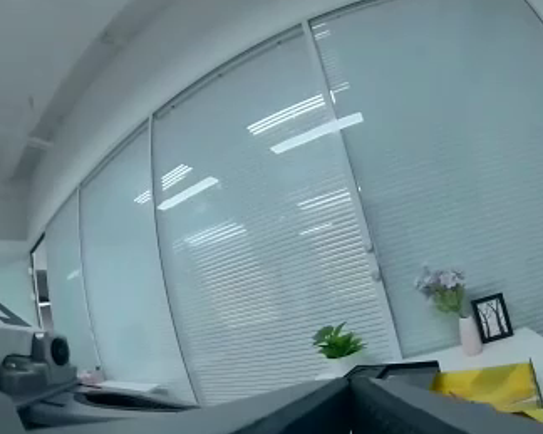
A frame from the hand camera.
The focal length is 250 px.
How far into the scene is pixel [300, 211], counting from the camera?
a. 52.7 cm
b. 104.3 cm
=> b
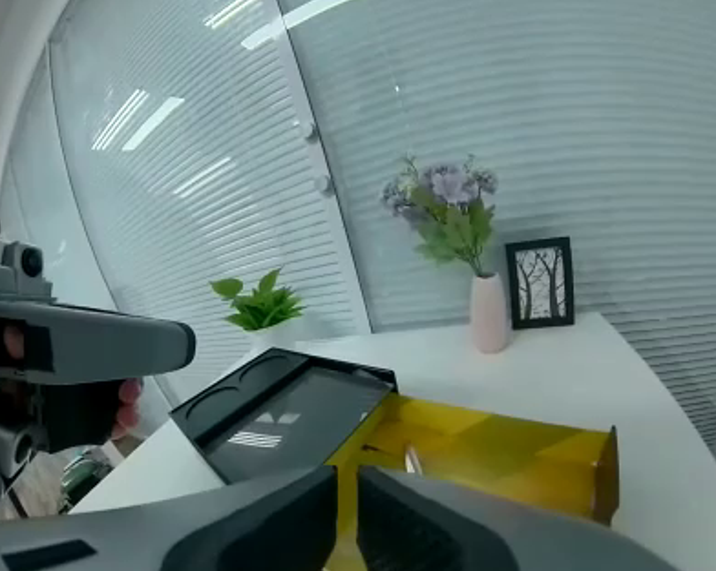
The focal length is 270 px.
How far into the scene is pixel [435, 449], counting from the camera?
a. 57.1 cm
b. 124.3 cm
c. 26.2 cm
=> c
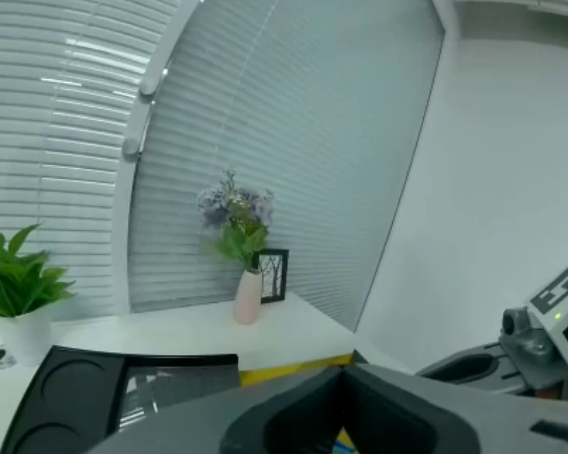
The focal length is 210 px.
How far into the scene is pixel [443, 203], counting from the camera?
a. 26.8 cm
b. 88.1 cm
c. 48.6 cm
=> b
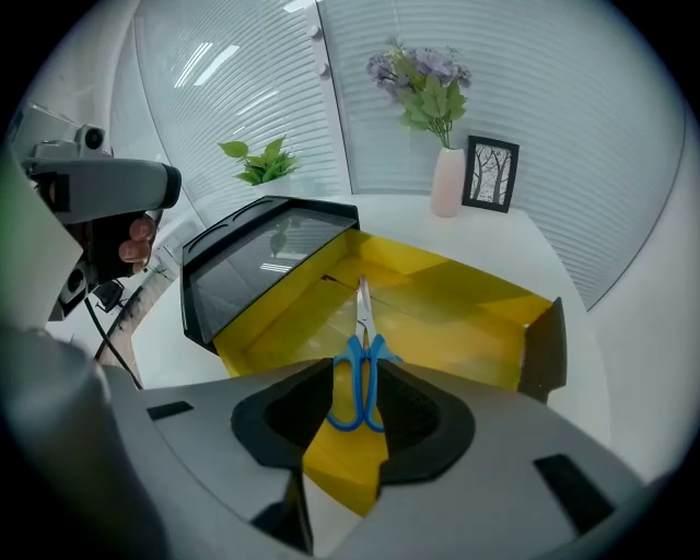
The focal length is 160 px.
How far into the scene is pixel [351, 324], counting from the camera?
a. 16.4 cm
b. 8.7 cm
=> a
